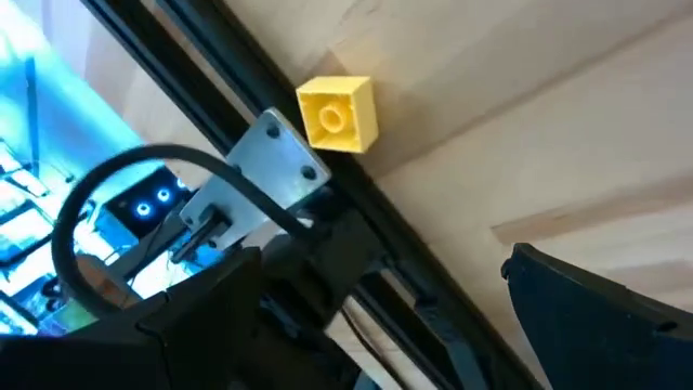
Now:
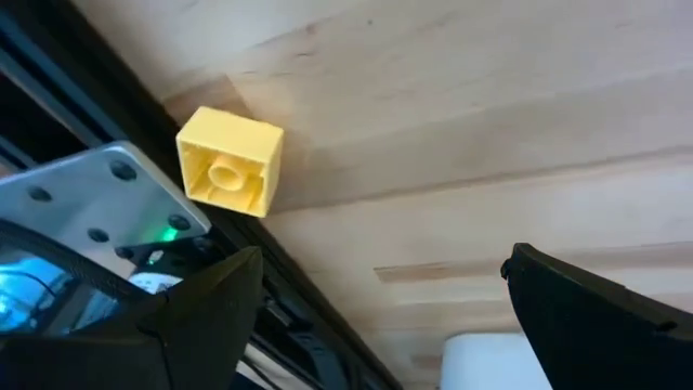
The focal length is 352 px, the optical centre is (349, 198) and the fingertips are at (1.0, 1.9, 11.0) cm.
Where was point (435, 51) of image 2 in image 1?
out of view
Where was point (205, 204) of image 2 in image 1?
[322, 150]
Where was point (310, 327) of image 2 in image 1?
[435, 301]
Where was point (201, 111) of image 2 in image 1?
[316, 78]
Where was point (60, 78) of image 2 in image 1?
[239, 70]
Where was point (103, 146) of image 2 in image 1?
[261, 114]
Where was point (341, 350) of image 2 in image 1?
[471, 335]
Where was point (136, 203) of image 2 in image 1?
[282, 159]
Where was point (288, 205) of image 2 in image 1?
[392, 162]
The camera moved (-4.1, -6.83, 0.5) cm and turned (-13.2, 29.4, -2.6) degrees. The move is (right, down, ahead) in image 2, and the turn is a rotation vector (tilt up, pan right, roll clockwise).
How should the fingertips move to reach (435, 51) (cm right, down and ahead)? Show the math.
In image 1: out of view, so can't triangulate
Depth by eye: about 10.4 cm
Right of the camera = (x - centre x) * depth / focal length = (435 - 349) * 10.4 / 352 = 2.5 cm
Down from the camera = (y - centre y) * depth / focal length = (51 - 198) * 10.4 / 352 = -4.3 cm
Offset = (right, down, depth) - fingertips = (2.5, -4.3, 10.4) - (1.0, 1.9, 11.0) = (1.5, -6.2, -0.6) cm
Would the fingertips close on that exact spot? no
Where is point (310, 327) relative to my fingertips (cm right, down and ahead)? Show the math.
In image 1: (435, 301)
Lens distortion: small
Corrected for the turn = (435, 301) rotated by (13.2, -29.4, 2.6) degrees = (247, 216)
Disparity in y = 216 - 327 = -111 px
Pixels from centre = 216 - 198 = 18 px
Depth = (focal length * move down - pixels from centre * move ahead) / disparity = (352 * (-6.83) - 18 * 0.5) / (-111) = (-2404.16 - 9) / (-111) = -2413.16 / (-111) = 21.7 cm
Right of the camera = (x - centre x) * depth / focal length = (310 - 349) * 21.7 / 352 = -2.4 cm
Down from the camera = (y - centre y) * depth / focal length = (327 - 198) * 21.7 / 352 = 8.0 cm
Offset = (right, down, depth) - fingertips = (-2.4, 8.0, 21.7) - (1.0, 1.9, 11.0) = (-3.4, 6.1, 10.7) cm
Would the fingertips close on that exact spot? no
